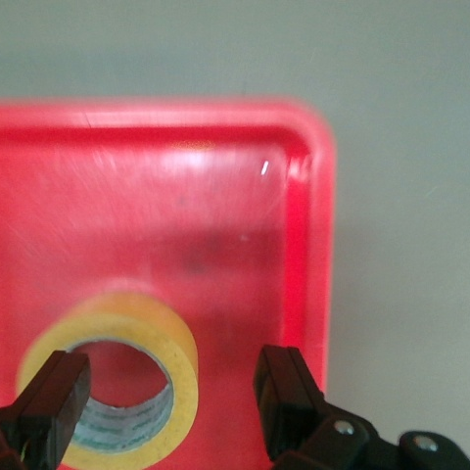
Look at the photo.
Q: Along the direction of approach, how far does the tape at (x=117, y=376) lie ahead of the tips (cm)? Format: JSON
A: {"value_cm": 11.3}
Q: Point the gripper at the tape at (x=117, y=376): going by the camera picture, up or down? Format: JSON
A: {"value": "down"}
Q: Estimate the left/right move needed to align the gripper with the tape at (x=117, y=376). I need it in cm. Format: JSON Positive means right.
A: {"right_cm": -4.9}
